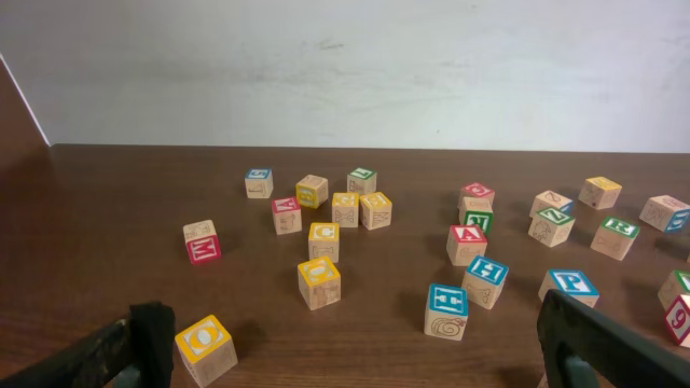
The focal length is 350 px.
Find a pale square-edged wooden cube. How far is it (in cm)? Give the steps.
Pixel: (317, 273)
Edge pixels: (312, 259), (327, 304)
Size in the image = √((327 - 312)² + (304 - 259)²) = 47 px
True size ≈ 4.2 cm
Depth = focal length × true size / size in the image = 350 × 4.2 / 47 = 31.3 cm
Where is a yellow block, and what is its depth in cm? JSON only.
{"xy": [202, 338], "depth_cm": 24.8}
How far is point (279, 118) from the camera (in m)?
0.60
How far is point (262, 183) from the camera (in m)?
0.46
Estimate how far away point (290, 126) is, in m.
0.61
